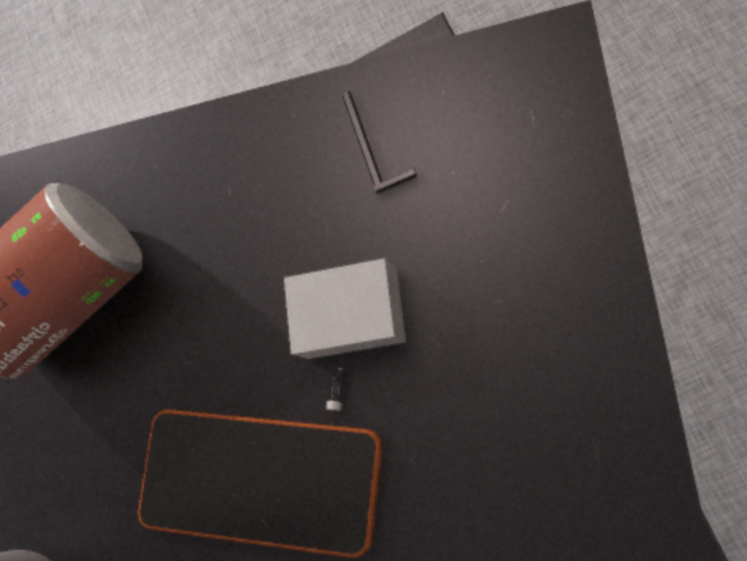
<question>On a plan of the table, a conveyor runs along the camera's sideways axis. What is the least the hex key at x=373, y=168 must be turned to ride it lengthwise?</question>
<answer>71 deg</answer>
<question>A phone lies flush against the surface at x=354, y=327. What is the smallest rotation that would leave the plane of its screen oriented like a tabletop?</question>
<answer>0 deg</answer>
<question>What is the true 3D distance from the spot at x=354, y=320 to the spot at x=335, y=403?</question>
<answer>53 mm</answer>
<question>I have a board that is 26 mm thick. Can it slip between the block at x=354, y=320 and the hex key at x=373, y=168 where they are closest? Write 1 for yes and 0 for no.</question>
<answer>1</answer>
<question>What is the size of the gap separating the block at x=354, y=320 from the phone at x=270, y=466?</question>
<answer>40 mm</answer>
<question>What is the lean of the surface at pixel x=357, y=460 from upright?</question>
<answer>90 deg</answer>
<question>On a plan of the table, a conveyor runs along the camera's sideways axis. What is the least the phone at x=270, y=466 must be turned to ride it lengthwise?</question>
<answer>7 deg</answer>
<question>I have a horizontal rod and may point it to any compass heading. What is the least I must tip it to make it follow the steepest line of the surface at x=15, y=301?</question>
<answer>36 deg</answer>
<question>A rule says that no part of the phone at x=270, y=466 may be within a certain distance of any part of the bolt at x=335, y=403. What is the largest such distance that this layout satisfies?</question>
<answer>9 mm</answer>
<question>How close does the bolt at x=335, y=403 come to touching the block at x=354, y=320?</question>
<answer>9 mm</answer>
